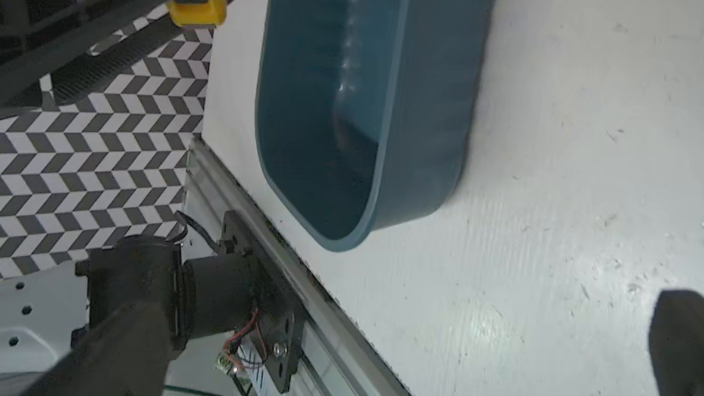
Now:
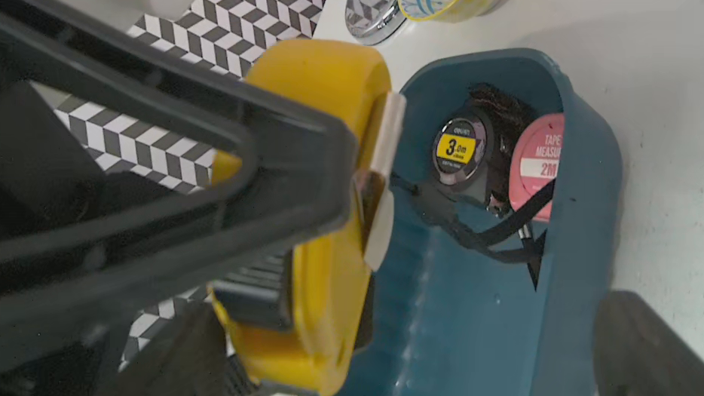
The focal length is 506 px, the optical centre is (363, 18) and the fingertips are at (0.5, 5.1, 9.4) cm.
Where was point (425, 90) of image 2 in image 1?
out of view
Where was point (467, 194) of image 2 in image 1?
out of view
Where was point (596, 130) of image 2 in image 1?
out of view
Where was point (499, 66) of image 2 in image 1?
out of view
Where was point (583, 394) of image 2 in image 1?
[470, 65]
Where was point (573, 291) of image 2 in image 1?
out of view
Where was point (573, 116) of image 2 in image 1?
out of view
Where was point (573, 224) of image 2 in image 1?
out of view
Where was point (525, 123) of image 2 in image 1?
out of view
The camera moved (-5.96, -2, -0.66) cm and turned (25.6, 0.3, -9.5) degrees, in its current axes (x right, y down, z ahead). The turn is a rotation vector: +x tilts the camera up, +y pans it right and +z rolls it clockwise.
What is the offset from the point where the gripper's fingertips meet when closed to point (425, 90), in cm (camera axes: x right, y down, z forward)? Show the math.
Match in image 1: out of view, so can't triangulate
Depth ≈ 34.3 cm
Right of the camera ≈ 4.2 cm
Down from the camera ≈ 4.5 cm
Offset = (right, down, depth) - fingertips = (4.2, 4.5, 34.3) - (0.5, 5.1, 9.4) = (3.7, -0.6, 24.9) cm
Between the fingers? no
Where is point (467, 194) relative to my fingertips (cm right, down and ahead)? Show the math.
Match in image 1: out of view, so can't triangulate
Depth ≈ 30.7 cm
Right of the camera ≈ 6.3 cm
Down from the camera ≈ 9.9 cm
Offset = (right, down, depth) - fingertips = (6.3, 9.9, 30.7) - (0.5, 5.1, 9.4) = (5.8, 4.8, 21.3) cm
Between the fingers? no
